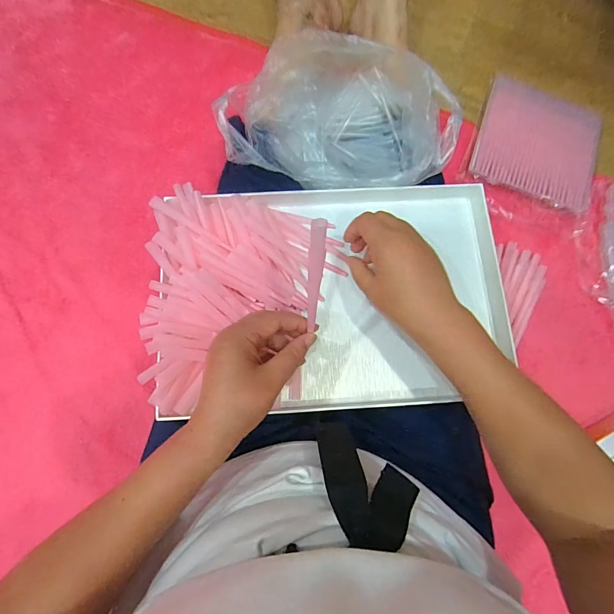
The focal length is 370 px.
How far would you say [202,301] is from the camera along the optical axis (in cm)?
37.7

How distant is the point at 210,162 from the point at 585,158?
62.2cm

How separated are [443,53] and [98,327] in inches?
29.40

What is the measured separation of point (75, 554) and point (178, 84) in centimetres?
64.2

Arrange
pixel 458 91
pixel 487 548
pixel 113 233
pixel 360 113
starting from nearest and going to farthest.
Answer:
pixel 487 548 → pixel 360 113 → pixel 113 233 → pixel 458 91

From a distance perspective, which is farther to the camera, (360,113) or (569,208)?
(569,208)

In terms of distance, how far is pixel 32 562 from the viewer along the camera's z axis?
0.825 feet

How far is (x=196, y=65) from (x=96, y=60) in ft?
0.525

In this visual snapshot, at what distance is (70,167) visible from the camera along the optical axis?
22.78 inches

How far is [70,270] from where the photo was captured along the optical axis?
0.563m

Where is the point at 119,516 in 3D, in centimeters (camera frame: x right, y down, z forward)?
(-13.4, 15.0, 26.1)

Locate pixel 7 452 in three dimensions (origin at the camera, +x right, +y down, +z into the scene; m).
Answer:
(-0.434, 0.212, 0.529)

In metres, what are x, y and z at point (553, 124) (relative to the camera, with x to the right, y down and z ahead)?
(0.416, -0.308, 0.615)

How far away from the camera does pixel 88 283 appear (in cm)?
56.6

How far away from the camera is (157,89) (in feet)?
1.958

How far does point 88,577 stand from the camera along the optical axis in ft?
0.794

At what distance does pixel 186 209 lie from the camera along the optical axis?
1.346 ft

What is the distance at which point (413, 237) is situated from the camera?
0.363 meters

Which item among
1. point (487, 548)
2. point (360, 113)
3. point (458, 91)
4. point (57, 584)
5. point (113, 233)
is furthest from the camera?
point (458, 91)

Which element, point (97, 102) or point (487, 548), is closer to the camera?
point (487, 548)

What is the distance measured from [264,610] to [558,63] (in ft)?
2.970

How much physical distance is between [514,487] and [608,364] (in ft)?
1.354

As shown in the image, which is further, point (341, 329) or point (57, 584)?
point (341, 329)
